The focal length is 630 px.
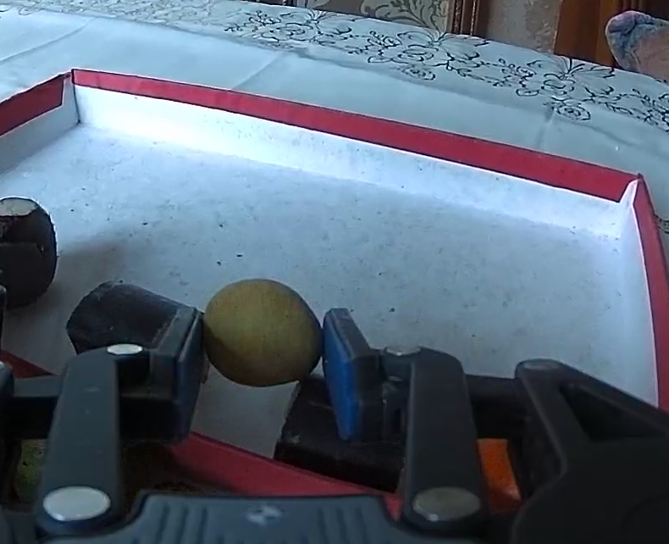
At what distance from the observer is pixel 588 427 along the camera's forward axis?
0.267ft

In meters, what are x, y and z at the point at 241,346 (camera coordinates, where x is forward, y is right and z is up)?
(0.137, -0.020, -0.017)

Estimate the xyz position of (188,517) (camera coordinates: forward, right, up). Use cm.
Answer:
(5.8, -1.4, -2.5)

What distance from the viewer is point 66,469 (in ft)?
0.210

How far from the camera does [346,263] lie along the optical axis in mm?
264

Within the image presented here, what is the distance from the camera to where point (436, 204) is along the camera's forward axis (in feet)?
0.987

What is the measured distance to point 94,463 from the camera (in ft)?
0.215

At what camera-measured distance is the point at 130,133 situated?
341 mm

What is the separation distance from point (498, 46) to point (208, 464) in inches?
19.39

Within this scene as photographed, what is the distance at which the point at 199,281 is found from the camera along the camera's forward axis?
0.250 meters

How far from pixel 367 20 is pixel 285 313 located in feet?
1.625

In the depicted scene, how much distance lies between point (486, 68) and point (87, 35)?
1.141ft

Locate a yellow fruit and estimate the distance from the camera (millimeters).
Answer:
(262, 330), 137 millimeters

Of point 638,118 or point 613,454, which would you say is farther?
point 638,118

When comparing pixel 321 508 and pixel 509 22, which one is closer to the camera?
pixel 321 508

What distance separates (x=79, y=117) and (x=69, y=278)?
0.147 m

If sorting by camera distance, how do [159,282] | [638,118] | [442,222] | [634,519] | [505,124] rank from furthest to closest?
[638,118], [505,124], [442,222], [159,282], [634,519]

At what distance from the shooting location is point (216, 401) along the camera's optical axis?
200mm
